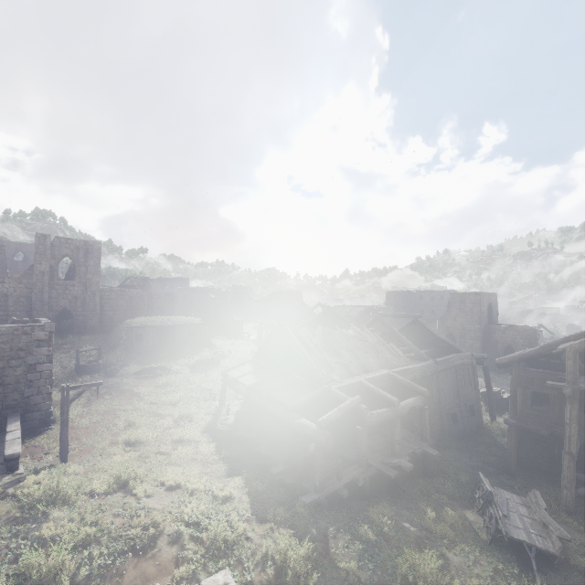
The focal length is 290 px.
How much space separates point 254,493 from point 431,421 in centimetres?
1291

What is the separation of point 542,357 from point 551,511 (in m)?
7.71

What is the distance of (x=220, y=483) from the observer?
12.5m

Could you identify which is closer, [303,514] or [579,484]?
[303,514]

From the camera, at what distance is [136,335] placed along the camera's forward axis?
36031mm

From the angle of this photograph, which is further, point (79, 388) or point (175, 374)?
point (175, 374)

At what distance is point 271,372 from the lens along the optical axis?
18.8 m

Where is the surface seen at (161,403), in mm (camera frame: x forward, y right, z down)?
(20984, -9410, 7968)

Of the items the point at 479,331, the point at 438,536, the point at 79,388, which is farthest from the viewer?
the point at 479,331

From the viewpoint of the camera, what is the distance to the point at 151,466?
531 inches

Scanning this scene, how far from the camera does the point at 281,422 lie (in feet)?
59.8

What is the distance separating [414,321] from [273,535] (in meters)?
21.2

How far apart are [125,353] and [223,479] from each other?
20.7m

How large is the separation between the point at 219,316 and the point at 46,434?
124 feet

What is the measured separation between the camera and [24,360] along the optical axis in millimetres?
15195

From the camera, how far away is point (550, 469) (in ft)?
54.1

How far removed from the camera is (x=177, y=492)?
11.3 m

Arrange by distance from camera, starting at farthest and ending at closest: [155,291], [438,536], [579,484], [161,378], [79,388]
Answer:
1. [155,291]
2. [161,378]
3. [579,484]
4. [79,388]
5. [438,536]

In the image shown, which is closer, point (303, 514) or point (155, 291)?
point (303, 514)

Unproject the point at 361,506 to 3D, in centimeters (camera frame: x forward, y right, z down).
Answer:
(1173, 277, 859)

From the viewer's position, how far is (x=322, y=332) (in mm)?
19859

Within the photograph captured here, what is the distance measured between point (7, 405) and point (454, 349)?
28.6m

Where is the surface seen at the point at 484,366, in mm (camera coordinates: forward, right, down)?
(23594, 15520, 5935)
